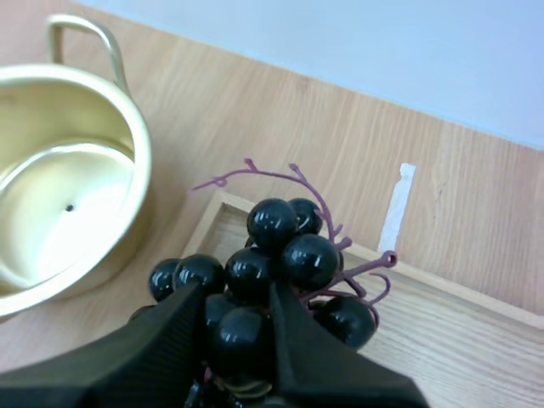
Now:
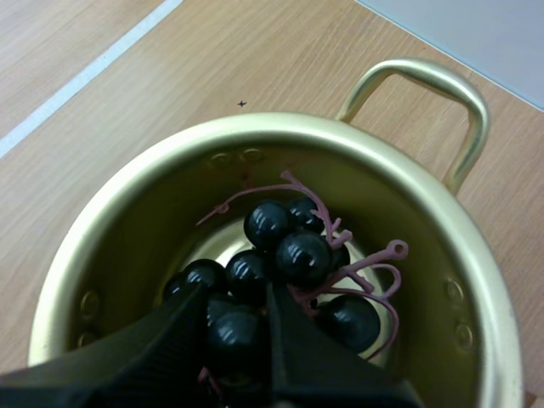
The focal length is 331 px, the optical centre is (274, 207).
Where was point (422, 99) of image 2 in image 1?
[155, 60]
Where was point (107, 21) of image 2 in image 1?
out of view
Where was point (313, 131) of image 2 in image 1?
[26, 69]
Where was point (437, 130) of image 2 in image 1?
[166, 76]
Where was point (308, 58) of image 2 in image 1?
[74, 52]
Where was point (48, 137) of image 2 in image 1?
out of view
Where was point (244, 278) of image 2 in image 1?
moved
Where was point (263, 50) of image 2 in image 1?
[40, 54]
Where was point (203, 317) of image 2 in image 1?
on the gripper
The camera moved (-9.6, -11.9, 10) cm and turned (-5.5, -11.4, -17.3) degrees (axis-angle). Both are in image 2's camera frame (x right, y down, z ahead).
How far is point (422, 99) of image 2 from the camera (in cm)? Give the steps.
Match in image 1: (155, 60)
Lens distortion: small
Corrected for the turn = (155, 60) rotated by (5.5, 11.4, 17.3) degrees = (274, 7)
Disparity in x = 274 − 422 = -148 px
Pixels from centre = 274 − 274 = 0 px
Depth = (focal length × move right − pixels from centre × move ahead) / disparity = (331 × (-9.6) − 0 × 10) / (-148) = (-3177.6 − 0) / (-148) = -3177.6 / (-148) = 21.5 cm
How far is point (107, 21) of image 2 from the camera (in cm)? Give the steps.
Match in image 1: out of view, so can't triangulate
Depth by eye ≈ 24.8 cm
